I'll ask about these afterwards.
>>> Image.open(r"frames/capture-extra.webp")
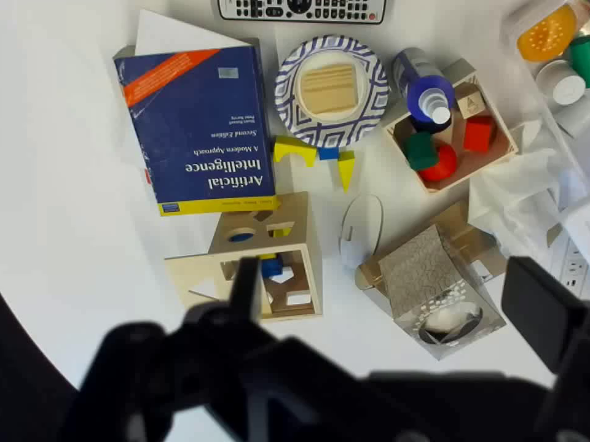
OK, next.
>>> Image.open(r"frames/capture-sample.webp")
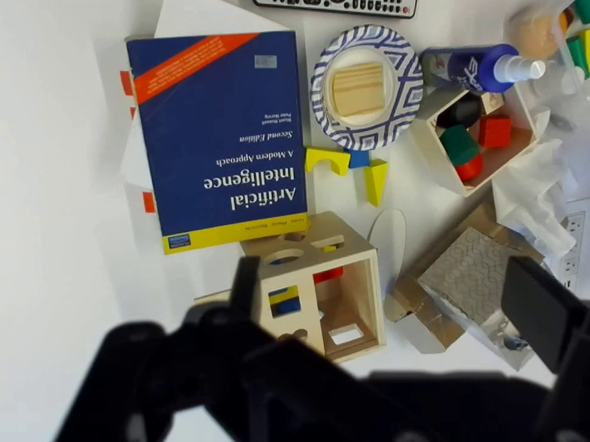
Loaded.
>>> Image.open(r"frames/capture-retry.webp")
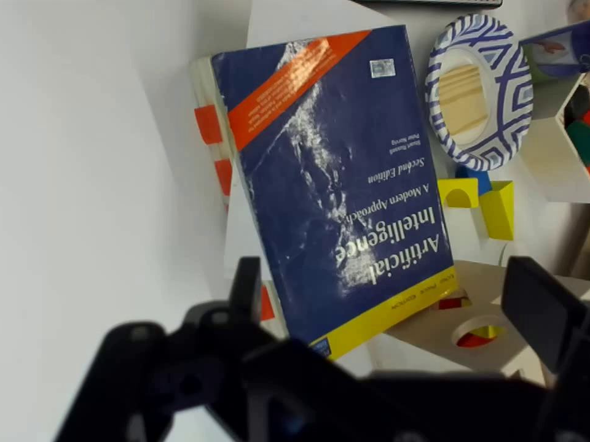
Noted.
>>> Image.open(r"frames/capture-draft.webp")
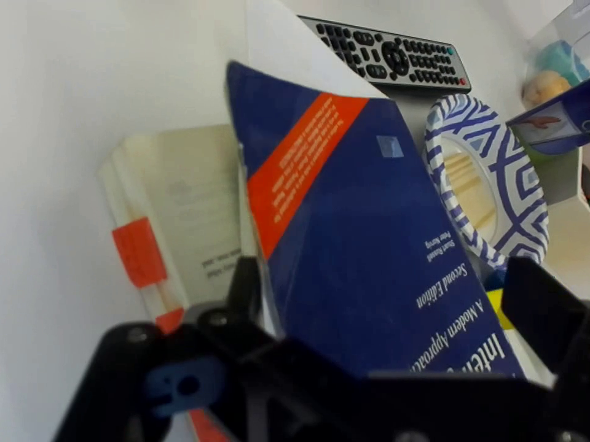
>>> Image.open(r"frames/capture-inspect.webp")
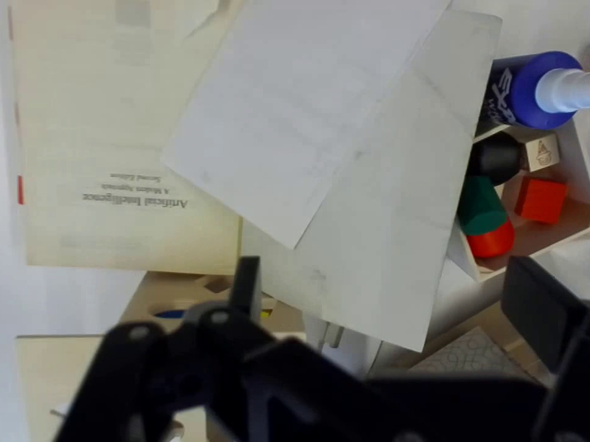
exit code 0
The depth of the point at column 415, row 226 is 343 mm.
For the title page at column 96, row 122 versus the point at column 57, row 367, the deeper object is the title page at column 96, row 122.
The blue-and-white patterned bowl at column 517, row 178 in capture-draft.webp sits 403 mm from the camera.
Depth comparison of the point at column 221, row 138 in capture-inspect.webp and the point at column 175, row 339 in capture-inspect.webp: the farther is the point at column 221, row 138 in capture-inspect.webp.
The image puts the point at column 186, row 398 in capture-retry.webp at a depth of 114 mm.
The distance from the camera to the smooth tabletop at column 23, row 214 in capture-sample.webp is 537 mm.
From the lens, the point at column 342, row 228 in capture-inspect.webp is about 355 mm away.
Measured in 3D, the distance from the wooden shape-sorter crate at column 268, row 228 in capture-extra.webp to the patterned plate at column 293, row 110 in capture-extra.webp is 169 mm.
